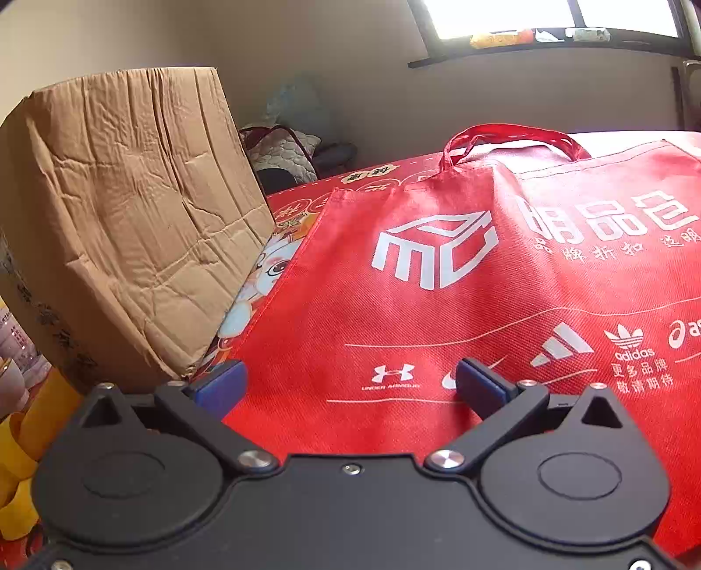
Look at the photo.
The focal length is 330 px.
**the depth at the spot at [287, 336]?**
About 0.212 metres.

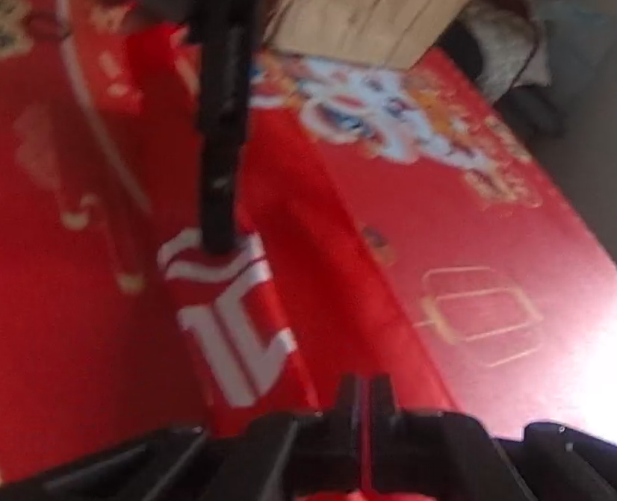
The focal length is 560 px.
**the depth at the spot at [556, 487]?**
About 0.070 metres.

